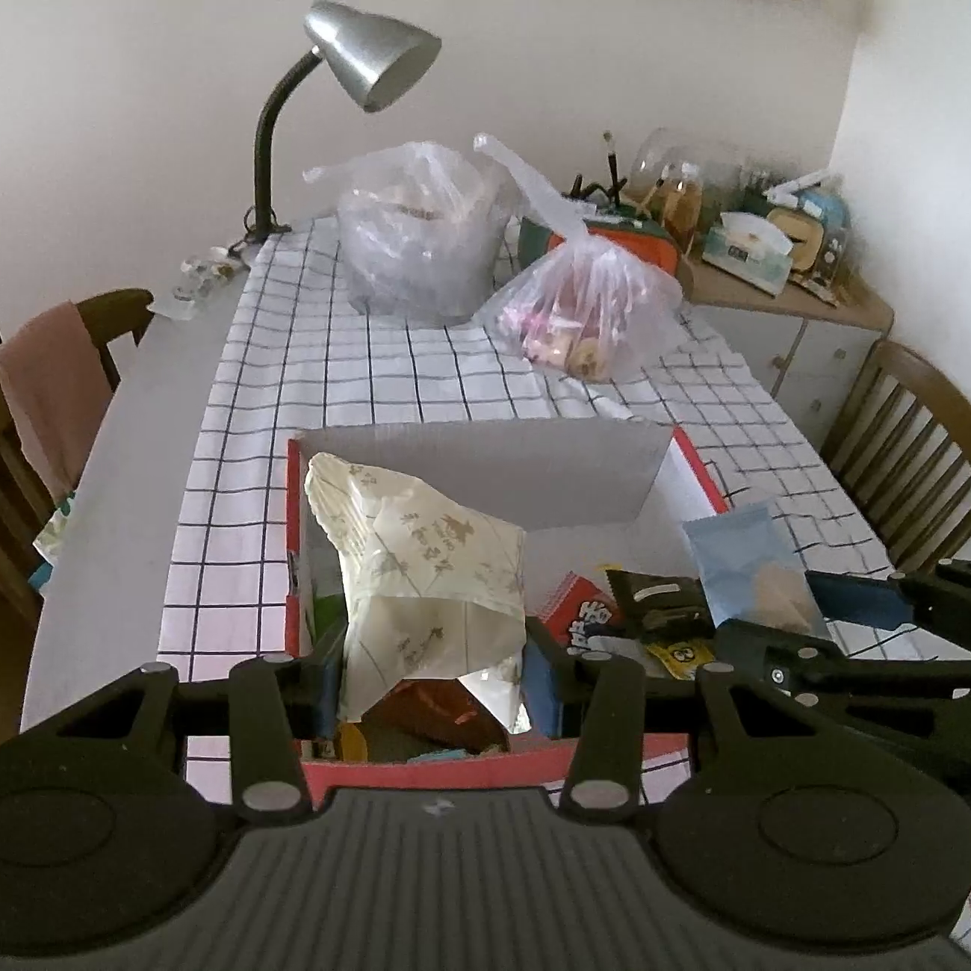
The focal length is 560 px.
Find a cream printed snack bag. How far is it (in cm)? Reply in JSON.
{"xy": [428, 568], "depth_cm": 12.7}
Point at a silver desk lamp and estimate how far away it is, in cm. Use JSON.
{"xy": [367, 52], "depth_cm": 50.5}
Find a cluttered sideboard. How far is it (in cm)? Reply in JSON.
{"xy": [786, 261], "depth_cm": 80.7}
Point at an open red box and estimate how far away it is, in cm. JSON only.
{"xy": [695, 465], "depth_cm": 37.0}
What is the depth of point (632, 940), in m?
0.036
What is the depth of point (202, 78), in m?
0.673
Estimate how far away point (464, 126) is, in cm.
83.2
